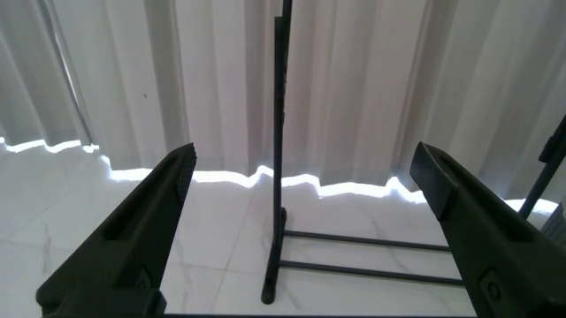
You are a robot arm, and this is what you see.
Of the point at (265, 175) and the point at (213, 298), the camera is farther from the point at (265, 175).
The direct distance between the point at (190, 67) and the point at (79, 99) works out to 26.6 in.
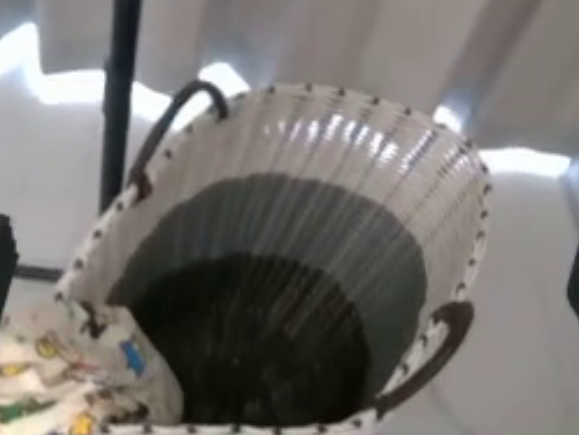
Of the point at (210, 394) and the point at (573, 433), the camera is farther from the point at (573, 433).
The direct distance between the point at (210, 394) and the point at (573, 433) works out to 23.4 in.
